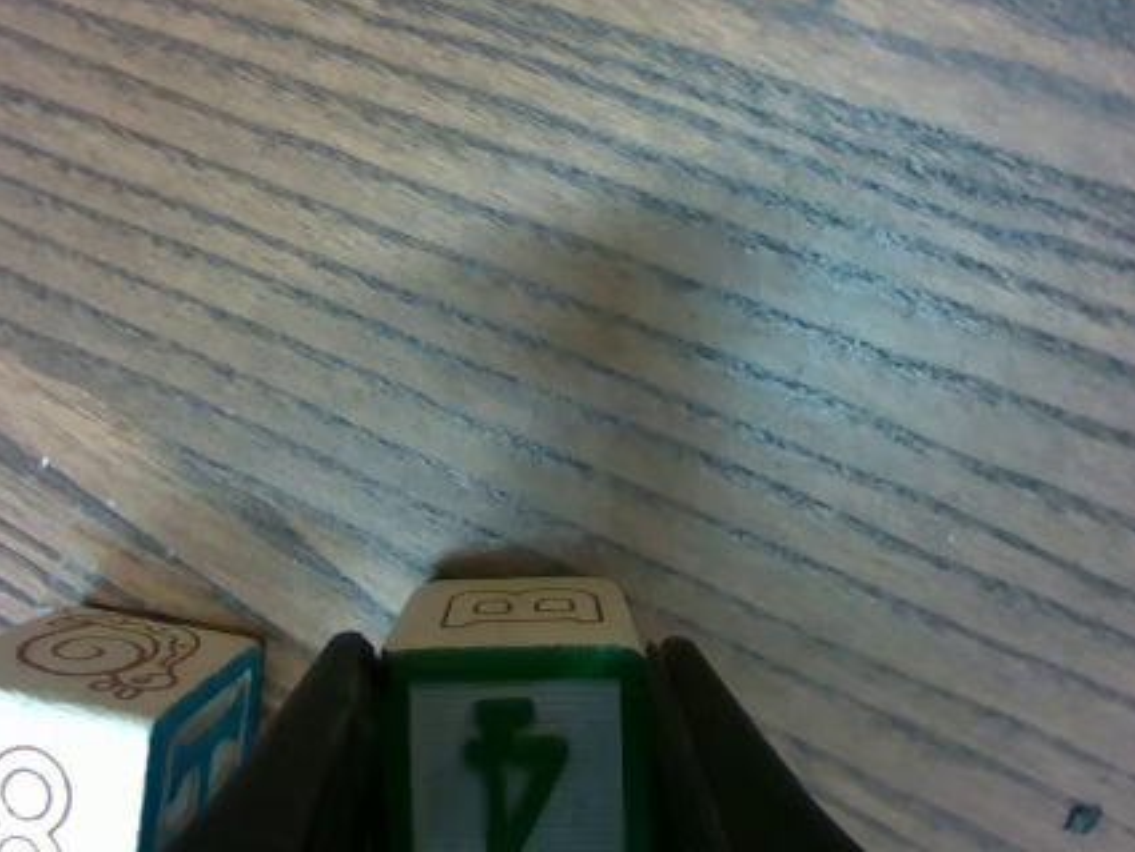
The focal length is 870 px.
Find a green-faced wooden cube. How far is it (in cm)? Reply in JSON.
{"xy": [516, 773], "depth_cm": 8.3}
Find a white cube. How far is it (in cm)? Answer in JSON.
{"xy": [84, 722], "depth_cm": 9.7}
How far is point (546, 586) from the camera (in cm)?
11.5
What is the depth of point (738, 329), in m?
0.122
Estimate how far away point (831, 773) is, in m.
0.120
